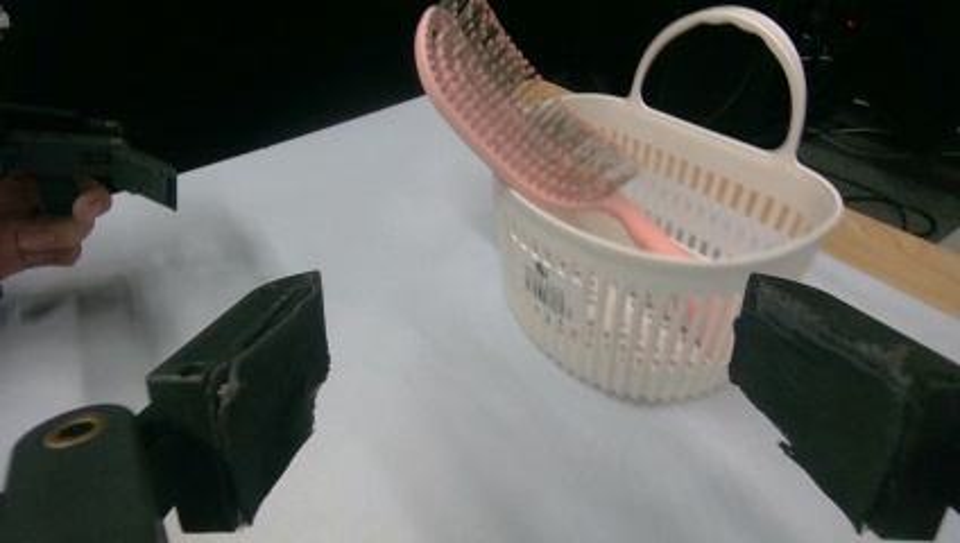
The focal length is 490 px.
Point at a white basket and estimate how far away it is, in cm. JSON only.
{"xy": [619, 306], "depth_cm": 20.2}
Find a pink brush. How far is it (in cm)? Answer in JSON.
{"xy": [472, 91], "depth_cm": 22.4}
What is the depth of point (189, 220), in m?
0.399
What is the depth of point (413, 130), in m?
0.494
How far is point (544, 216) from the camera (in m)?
0.202
